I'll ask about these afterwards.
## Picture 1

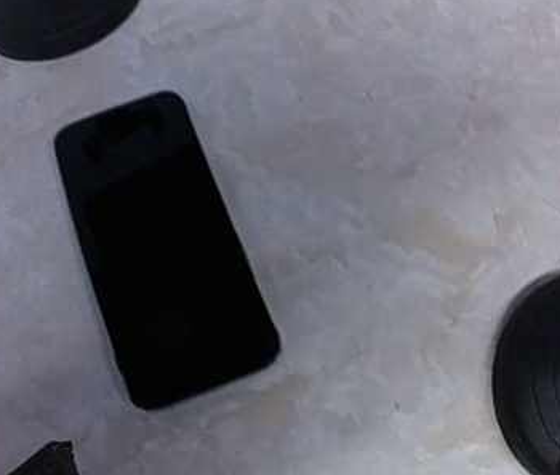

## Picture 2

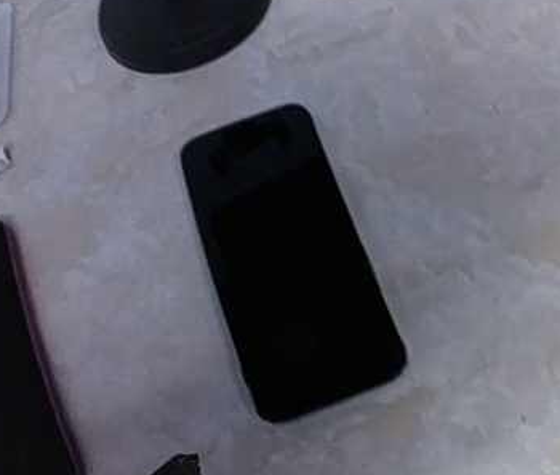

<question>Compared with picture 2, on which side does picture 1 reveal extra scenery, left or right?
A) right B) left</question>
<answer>A) right</answer>
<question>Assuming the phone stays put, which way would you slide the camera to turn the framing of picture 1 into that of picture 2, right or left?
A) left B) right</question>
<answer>A) left</answer>
